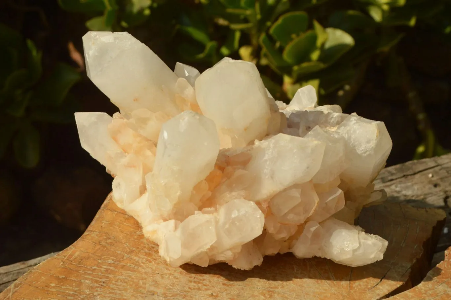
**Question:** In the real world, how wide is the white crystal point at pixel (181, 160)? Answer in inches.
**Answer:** Roughly 1.1 in.

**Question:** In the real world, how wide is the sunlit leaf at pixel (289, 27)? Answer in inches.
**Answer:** Roughly 0.7 in.

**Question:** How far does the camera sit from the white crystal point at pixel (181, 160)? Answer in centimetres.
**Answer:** 34.0 cm from the camera.

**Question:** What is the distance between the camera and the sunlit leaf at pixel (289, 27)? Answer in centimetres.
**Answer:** That's 52.5 cm.

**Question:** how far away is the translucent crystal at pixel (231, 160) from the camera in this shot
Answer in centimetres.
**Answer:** I'd estimate 36.0 cm.

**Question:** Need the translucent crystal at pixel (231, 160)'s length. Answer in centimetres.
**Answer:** That's around 16.5 cm.

